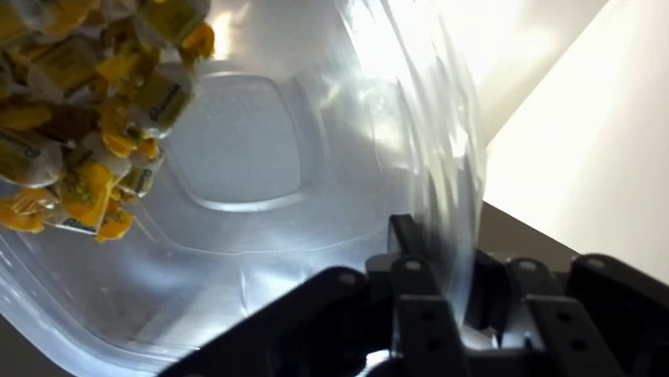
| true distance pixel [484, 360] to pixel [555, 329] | 1.5 centimeters |
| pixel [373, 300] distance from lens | 12.1 centimeters |
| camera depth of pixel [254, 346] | 9.4 centimeters |
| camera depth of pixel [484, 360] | 9.3 centimeters |
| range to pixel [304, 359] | 10.8 centimeters |
